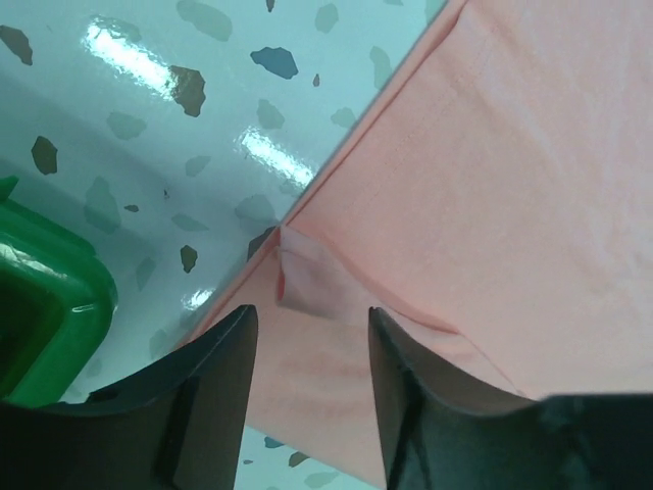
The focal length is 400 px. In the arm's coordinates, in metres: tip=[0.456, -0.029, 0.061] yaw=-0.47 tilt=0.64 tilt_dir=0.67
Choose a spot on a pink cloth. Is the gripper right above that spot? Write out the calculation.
Pink cloth: at (482, 209)
Spot straight below the gripper: (289, 280)
Gap right in the image ≈ 0.111 m
Gap up in the image ≈ 0.026 m
Image right, in the arm's axes = (cos(yaw), sin(yaw)) = (cos(-0.47), sin(-0.47)) = (0.892, -0.453)
Image up, in the arm's axes = (-sin(yaw), cos(yaw)) = (0.453, 0.892)
Move = gap right × image right + gap up × image up = 0.111 × (0.892, -0.453) + 0.026 × (0.453, 0.892) = (0.111, -0.027) m
New position = tip + move = (0.456, -0.029) + (0.111, -0.027) = (0.567, -0.056) m
Distance to move = √(0.111² + (-0.027)²) = 0.114 m
Lined up (within 0.02 m)? 0.114 ≥ 0.02, so no
